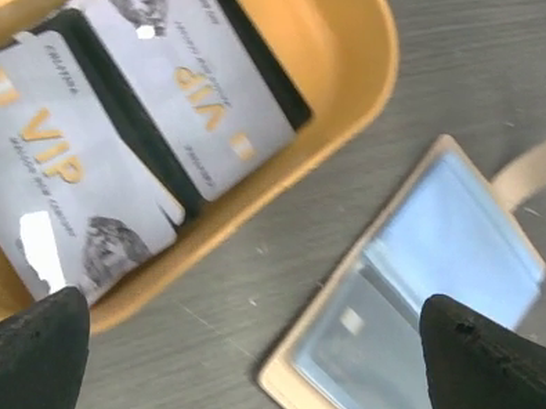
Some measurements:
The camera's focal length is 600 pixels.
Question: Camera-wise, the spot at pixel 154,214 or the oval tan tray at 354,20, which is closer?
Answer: the spot at pixel 154,214

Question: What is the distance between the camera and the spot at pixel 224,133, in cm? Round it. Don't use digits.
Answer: twenty-four centimetres

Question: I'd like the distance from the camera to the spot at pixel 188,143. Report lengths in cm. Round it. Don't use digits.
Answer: twenty-three centimetres

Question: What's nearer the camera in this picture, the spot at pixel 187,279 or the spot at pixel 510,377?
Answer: the spot at pixel 510,377

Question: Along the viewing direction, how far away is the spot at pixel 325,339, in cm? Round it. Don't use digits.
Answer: twenty-six centimetres

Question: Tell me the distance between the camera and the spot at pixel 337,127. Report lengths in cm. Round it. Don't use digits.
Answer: twenty-four centimetres

